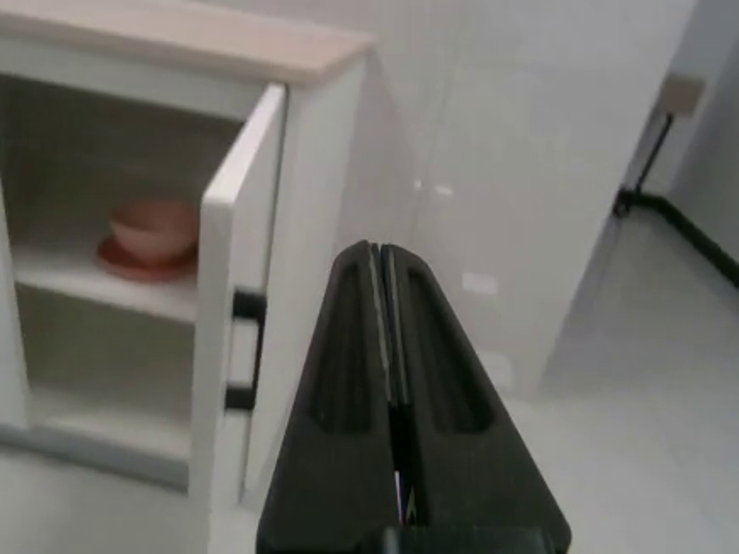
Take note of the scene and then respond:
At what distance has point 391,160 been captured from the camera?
45.19 inches

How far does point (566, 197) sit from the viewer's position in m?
1.137

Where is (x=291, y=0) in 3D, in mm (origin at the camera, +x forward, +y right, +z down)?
(1047, -150, -524)

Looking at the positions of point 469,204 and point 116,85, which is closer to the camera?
point 116,85

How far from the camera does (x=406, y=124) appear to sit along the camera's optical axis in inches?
43.92

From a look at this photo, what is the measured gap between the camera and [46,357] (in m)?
1.059

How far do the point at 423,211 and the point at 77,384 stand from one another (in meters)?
0.764

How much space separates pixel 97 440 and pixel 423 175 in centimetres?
78.5

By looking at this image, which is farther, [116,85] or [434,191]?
[434,191]

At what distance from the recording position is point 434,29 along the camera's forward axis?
1042 mm

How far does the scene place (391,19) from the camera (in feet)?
3.422

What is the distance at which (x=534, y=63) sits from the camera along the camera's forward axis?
41.23 inches

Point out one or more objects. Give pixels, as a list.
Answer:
- open door (242, 313)
- bowl (157, 226)

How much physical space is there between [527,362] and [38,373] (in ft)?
3.374

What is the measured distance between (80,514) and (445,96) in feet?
3.304

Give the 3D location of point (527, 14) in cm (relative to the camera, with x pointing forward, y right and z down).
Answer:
(101.7, 28.1, -47.2)

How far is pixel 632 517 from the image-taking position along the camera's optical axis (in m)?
1.161

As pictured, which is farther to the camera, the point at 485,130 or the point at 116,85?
the point at 485,130
